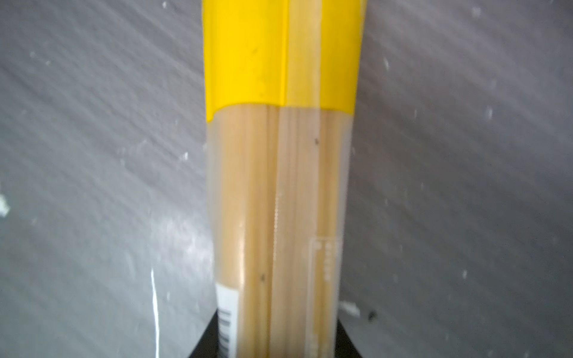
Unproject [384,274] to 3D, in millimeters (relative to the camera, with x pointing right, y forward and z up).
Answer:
(59, 108, -48)

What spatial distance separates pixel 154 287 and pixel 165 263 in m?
0.014

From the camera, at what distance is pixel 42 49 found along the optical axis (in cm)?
11.8

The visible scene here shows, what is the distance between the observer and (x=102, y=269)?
113 millimetres

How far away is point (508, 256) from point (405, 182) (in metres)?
0.064

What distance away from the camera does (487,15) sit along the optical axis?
113 millimetres

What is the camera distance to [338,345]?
6.5 cm

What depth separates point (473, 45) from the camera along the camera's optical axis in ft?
0.368

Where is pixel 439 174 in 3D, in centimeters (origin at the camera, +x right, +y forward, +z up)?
(9.0, 11.0, 0.3)

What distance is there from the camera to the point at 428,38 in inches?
4.45

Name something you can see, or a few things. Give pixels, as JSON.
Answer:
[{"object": "yellow-and-clear spaghetti bag", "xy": [279, 124]}]

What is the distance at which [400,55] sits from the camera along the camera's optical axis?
0.113 meters

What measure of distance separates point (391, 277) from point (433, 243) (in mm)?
28

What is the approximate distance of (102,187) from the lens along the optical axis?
11.4 cm

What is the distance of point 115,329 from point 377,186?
0.537ft
